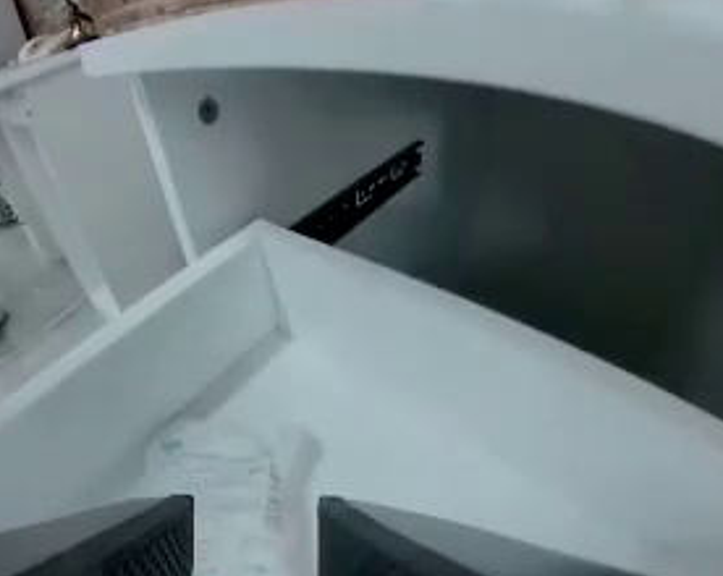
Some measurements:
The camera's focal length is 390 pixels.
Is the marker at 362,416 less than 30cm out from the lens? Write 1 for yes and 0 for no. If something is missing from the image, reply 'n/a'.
n/a
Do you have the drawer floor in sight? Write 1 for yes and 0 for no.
1
